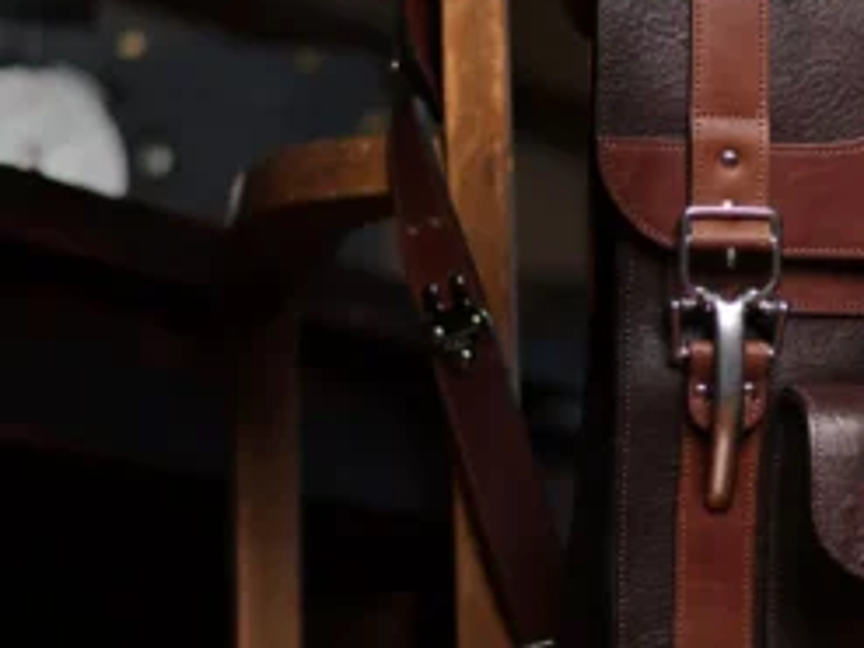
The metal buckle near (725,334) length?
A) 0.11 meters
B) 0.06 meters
A
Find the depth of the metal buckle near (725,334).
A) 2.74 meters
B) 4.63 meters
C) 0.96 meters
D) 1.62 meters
D
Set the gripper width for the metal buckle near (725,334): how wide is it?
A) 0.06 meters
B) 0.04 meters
B
